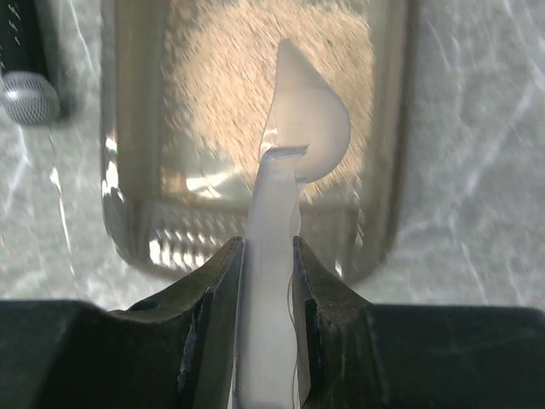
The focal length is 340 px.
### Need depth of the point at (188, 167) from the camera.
approximately 13.9 inches

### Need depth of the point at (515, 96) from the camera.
approximately 13.1 inches

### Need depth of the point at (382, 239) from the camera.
approximately 10.4 inches

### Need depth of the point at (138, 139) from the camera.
approximately 12.4 inches

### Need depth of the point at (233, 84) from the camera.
approximately 13.2 inches

